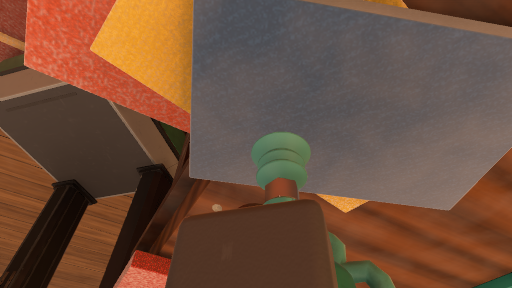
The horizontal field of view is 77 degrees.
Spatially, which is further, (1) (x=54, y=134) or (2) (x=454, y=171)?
(1) (x=54, y=134)

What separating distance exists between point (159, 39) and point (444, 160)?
0.755ft

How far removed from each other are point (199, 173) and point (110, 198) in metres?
1.566

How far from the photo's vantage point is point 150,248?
523 millimetres

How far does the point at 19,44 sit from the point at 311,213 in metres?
1.297

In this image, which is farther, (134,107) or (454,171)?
(134,107)

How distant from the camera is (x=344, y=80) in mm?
205

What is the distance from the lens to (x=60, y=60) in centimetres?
31.6

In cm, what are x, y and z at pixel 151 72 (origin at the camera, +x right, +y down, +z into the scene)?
(-7.5, -5.1, 23.1)

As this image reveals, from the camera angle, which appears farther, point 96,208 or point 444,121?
point 96,208

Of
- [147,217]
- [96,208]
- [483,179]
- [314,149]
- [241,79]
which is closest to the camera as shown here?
[241,79]

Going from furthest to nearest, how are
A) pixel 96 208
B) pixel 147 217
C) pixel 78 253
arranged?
pixel 78 253
pixel 96 208
pixel 147 217

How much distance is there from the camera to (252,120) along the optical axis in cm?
23.0

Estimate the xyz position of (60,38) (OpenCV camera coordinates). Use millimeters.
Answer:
(-183, -99, 300)

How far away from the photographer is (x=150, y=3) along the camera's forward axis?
197 millimetres

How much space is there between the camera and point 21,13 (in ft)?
3.216

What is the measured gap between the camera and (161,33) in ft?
0.690

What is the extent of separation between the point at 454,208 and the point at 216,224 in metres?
0.368

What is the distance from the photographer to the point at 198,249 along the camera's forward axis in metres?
0.064

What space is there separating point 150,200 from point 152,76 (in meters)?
0.837

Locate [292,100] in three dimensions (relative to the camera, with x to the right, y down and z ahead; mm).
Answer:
(25, -29, 217)

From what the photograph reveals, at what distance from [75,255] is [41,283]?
127.8 centimetres

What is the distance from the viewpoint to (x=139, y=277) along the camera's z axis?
1.438 ft
